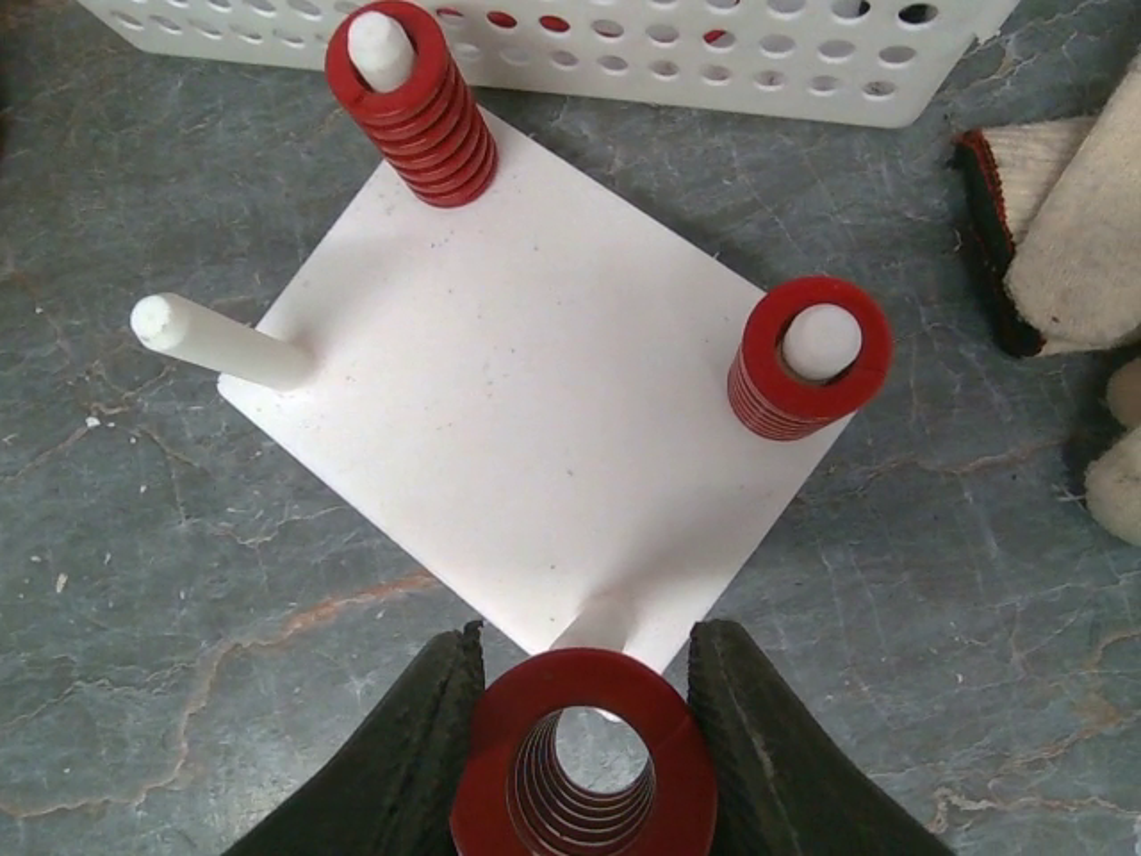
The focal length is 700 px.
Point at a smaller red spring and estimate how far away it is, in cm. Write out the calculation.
Location: (425, 125)
Opposite edges: (363, 130), (464, 80)
Size in pixels = √((464 − 363)² + (130 − 80)²) = 113 px
Real size ≈ 2.8 cm
Depth = focal length × real size / size in pixels = 700 × 2.8 / 113 = 17.3 cm
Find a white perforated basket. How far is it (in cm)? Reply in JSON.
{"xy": [833, 61], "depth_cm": 17.8}
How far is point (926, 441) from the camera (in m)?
0.196
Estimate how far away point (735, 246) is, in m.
0.210
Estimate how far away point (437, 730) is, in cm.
6.9
